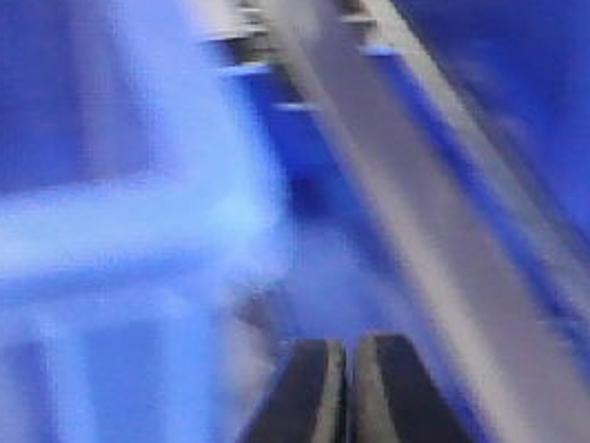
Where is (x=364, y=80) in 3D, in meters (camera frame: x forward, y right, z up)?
(0.528, 0.034, 0.069)

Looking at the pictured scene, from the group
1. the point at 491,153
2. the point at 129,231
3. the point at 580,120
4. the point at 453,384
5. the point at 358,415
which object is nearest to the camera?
the point at 358,415

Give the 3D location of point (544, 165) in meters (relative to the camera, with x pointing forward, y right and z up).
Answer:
(0.460, 0.106, 0.024)

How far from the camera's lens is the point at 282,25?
1.864ft

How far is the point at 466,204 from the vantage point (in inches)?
18.00

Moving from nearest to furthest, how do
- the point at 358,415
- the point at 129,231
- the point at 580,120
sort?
1. the point at 358,415
2. the point at 129,231
3. the point at 580,120

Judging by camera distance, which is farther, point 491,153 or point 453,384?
point 491,153

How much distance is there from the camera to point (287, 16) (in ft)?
1.88

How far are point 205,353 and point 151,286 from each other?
0.103ft

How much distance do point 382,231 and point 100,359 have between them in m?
0.28

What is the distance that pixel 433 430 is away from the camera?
95 millimetres

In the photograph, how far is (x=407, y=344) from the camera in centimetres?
11.2

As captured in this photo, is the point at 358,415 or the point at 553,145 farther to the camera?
the point at 553,145

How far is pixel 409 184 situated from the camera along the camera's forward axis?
1.550 feet

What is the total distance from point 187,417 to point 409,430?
13.6 centimetres

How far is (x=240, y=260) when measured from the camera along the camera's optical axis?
0.631 ft

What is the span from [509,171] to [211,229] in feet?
1.01

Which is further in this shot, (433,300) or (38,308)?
(433,300)

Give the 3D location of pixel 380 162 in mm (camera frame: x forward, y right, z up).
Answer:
(487, 38, 26)

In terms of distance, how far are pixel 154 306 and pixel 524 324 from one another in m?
0.24

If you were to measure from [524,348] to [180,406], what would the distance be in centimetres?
21.2

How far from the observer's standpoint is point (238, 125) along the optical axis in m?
0.21

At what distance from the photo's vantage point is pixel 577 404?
0.38 m
